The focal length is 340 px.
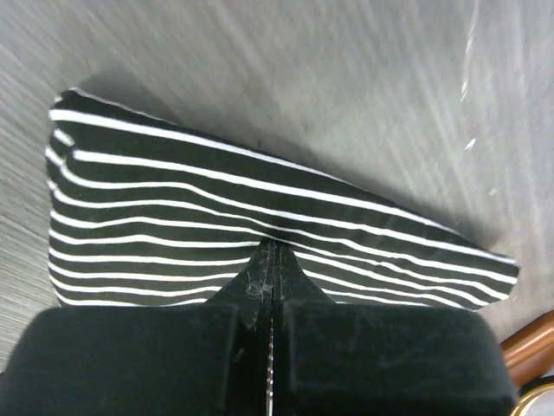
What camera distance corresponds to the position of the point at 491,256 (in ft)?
0.556

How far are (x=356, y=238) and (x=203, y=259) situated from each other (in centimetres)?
6.9

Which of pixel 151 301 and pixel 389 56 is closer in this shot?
pixel 389 56

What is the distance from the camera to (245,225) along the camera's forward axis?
0.142 m

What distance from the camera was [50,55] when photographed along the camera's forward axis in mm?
95

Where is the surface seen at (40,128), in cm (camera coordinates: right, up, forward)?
(-7.7, 2.6, 10.9)

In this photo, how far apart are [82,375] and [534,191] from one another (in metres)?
0.198

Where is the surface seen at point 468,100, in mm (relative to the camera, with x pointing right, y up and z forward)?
(71, 40, 124)

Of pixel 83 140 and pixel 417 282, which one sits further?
pixel 417 282

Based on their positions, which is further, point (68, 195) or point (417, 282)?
point (417, 282)

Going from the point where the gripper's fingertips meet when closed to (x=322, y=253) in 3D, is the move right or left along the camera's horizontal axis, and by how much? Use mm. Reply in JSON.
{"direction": "right", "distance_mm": 23}

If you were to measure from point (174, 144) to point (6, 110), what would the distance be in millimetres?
51

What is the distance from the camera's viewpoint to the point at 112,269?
14.5 cm

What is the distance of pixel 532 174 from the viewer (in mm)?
156

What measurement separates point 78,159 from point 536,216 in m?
0.214

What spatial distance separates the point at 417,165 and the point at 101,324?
0.448ft

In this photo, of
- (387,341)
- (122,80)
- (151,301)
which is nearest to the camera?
(387,341)

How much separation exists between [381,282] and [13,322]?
194 mm

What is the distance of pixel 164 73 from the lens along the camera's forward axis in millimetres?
103

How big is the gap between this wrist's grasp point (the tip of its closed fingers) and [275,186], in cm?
3.2

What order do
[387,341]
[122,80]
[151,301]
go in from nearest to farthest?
[387,341]
[122,80]
[151,301]

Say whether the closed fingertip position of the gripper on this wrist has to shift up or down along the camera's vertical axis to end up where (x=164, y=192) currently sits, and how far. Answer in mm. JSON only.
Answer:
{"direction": "up", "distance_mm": 23}

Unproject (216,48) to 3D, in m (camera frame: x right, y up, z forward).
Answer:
(-0.018, 0.048, 0.100)

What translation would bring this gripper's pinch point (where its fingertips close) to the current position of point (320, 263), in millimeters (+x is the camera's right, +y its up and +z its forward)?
(23, -8, 12)

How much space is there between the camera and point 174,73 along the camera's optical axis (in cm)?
10.3

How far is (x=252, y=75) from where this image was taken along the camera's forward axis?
0.351 feet

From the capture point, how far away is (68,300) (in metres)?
0.151
